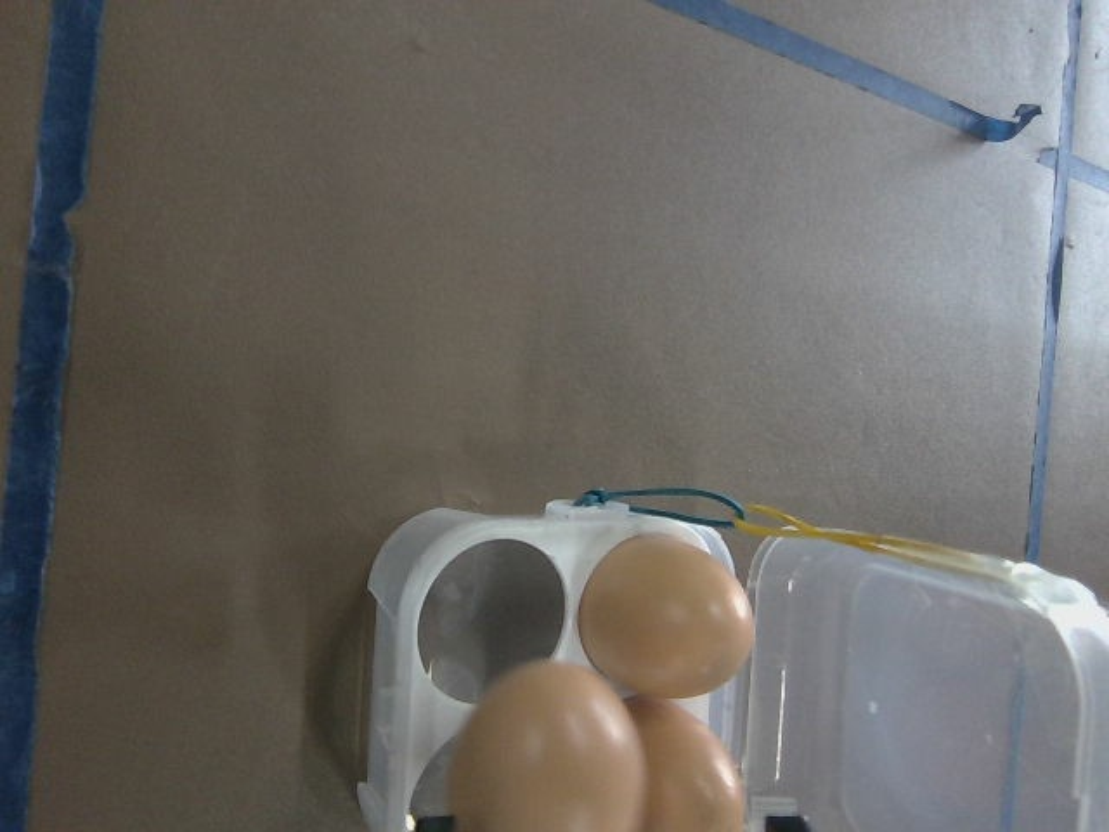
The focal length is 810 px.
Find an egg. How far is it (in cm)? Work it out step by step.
Pixel: (664, 616)
Edge pixels: (587, 580), (745, 659)
Apparent span = √((745 − 587)² + (659 − 580)²) = 177 px
Actual span ≈ 4.6 cm
Depth = focal length × actual span / apparent span = 810 × 4.6 / 177 = 21.1 cm
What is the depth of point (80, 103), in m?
0.180
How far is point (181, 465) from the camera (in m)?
0.194
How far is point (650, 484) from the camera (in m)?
0.266
